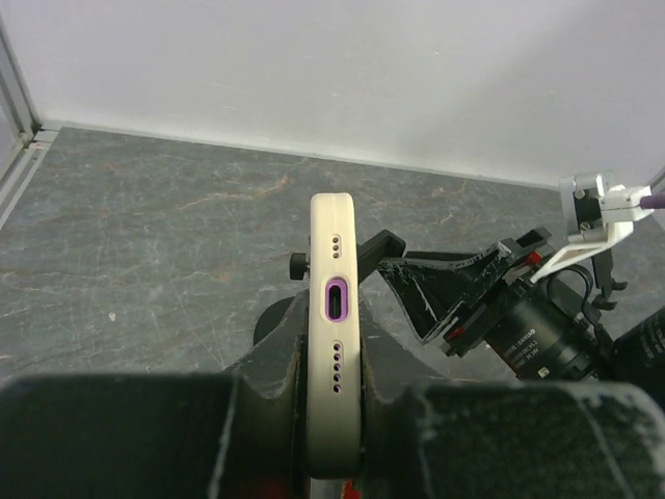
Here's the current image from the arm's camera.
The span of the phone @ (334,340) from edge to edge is 1.1cm.
